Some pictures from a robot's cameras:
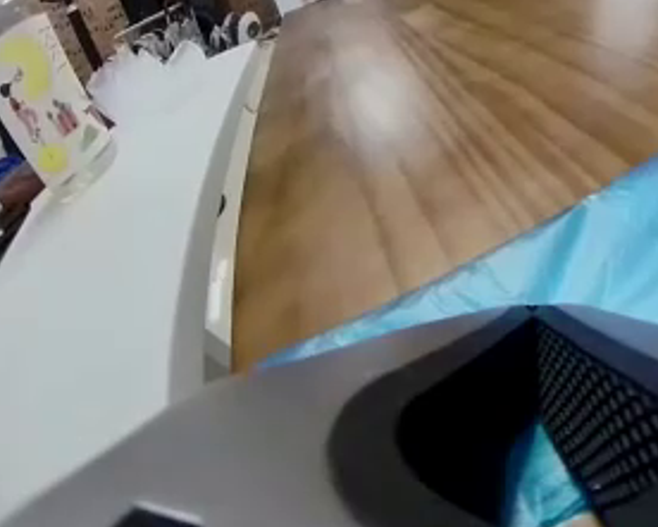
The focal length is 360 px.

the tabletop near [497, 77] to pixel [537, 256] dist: 15 centimetres
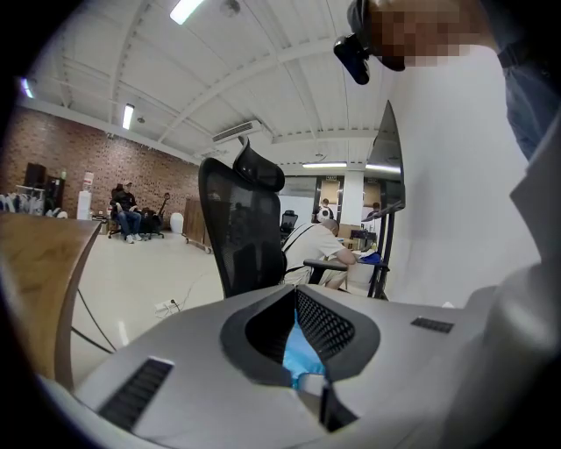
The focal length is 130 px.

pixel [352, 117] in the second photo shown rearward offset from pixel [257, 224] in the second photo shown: 142 centimetres
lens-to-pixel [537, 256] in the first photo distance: 12 centimetres
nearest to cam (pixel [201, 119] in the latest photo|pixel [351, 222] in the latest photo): pixel [201, 119] in the latest photo
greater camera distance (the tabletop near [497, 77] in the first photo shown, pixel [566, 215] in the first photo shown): the tabletop near [497, 77] in the first photo shown
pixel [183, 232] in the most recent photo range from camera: 259 centimetres
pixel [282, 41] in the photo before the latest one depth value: 47 centimetres
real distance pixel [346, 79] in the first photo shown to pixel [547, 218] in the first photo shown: 23 centimetres
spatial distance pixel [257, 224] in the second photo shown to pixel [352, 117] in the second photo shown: 269 centimetres
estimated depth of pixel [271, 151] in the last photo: 366 centimetres
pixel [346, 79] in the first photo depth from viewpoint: 29 centimetres
